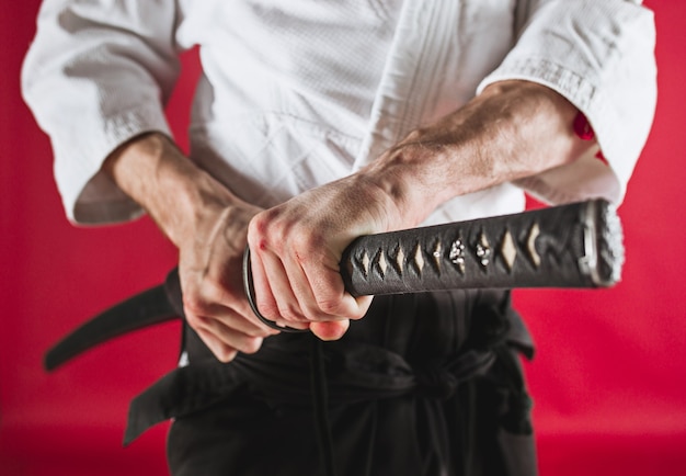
Query: Check whether the black handle wrap measures more than 2.1 centimetres from side to side. True or false?
Result: true
Query: Find the distance between the black handle wrap and the camera. A rough figure will do. Reply in plain English.
Result: The camera is 86 centimetres from the black handle wrap.
